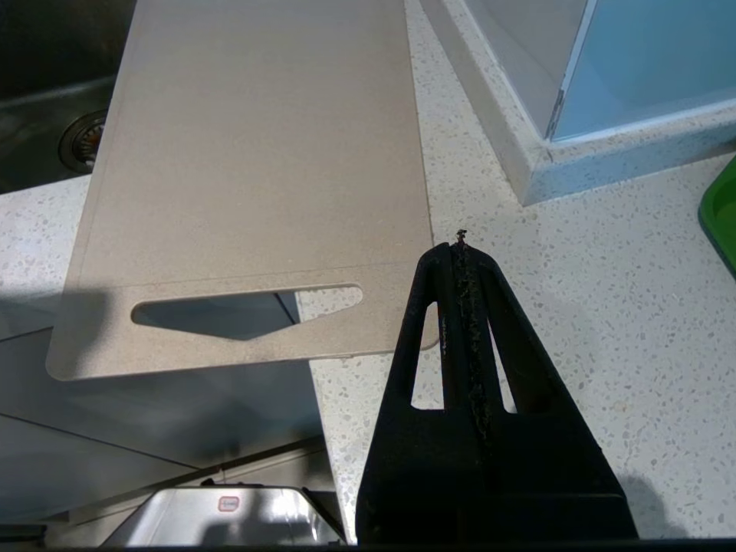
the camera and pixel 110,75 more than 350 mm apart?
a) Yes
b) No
a
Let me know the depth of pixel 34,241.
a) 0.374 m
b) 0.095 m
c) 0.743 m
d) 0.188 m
a
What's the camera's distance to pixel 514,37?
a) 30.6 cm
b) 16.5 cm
a
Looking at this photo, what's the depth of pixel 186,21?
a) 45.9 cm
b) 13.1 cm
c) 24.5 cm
a
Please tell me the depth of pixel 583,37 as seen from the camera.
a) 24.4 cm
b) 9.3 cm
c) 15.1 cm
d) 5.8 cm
a
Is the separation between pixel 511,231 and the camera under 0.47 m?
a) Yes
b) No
a
